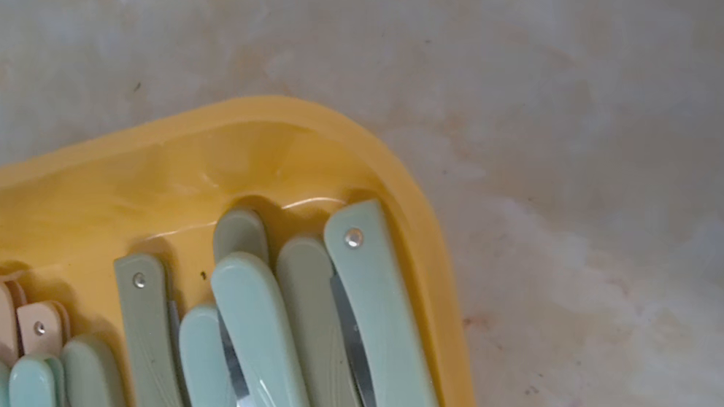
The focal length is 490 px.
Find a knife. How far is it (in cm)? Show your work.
Location: (373, 298)
Edge pixels: (352, 361), (421, 342)
Apparent span = √((421 − 352)² + (361 − 342)²) = 72 px
Actual span ≈ 2.6 cm
Distance = focal length × actual span ÷ apparent span = 490 × 2.6 ÷ 72 = 17.7 cm
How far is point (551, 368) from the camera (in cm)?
16.8
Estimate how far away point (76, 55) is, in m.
0.213
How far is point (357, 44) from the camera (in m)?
0.179
